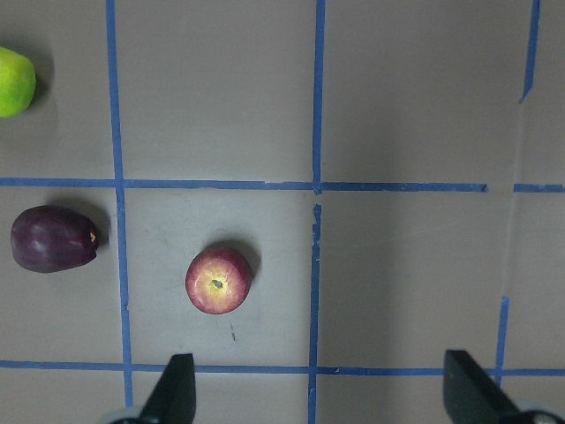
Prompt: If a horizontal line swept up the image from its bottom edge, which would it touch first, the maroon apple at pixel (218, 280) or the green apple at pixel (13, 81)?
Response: the maroon apple

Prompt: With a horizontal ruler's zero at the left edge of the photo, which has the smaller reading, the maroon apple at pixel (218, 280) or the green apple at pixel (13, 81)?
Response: the green apple

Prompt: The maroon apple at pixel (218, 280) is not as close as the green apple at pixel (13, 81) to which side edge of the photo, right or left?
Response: left

